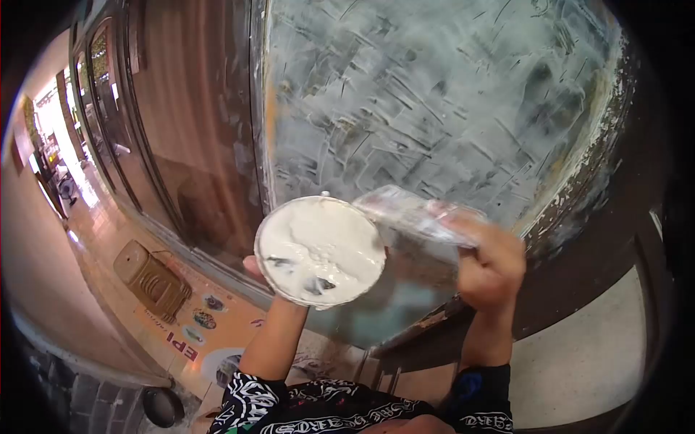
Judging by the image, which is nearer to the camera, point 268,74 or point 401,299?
point 268,74

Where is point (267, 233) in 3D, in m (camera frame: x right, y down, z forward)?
(-0.088, 0.015, 0.264)

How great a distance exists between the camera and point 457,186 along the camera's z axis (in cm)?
35.4

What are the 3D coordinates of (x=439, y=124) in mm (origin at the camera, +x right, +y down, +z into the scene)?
(152, -147, 291)

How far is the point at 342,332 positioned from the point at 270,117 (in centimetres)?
123.7

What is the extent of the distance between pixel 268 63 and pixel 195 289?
1787mm

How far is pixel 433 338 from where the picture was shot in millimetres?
1110

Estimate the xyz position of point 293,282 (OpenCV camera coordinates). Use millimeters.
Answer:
(-51, 68, 235)

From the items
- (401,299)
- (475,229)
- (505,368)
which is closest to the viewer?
(475,229)

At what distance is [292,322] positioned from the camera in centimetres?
31.8

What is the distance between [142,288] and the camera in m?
0.946

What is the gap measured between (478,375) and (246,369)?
0.409 meters

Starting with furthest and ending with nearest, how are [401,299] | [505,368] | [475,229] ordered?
[401,299] → [505,368] → [475,229]

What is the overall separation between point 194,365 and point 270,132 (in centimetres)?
161.8

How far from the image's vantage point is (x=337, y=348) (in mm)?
1386

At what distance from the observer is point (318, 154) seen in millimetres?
413

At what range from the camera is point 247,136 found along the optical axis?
1.464 feet

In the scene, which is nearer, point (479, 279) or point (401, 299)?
point (479, 279)

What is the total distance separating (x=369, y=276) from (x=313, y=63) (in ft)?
1.052

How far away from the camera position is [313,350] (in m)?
1.347

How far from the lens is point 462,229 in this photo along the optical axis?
0.511ft

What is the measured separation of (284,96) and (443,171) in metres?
0.309
